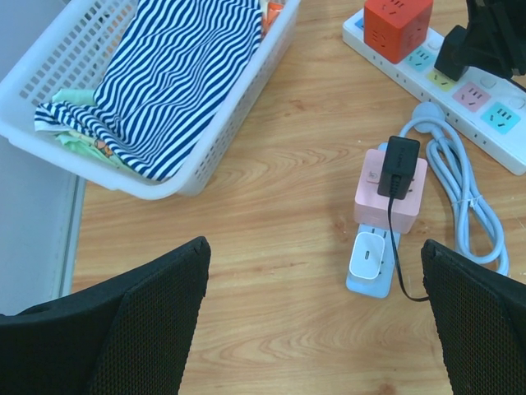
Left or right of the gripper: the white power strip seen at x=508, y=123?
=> Right
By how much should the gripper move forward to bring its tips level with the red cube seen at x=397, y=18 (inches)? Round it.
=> Around 13 in
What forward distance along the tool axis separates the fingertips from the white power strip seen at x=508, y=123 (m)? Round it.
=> Around 0.25 m
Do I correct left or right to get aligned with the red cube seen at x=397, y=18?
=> Right
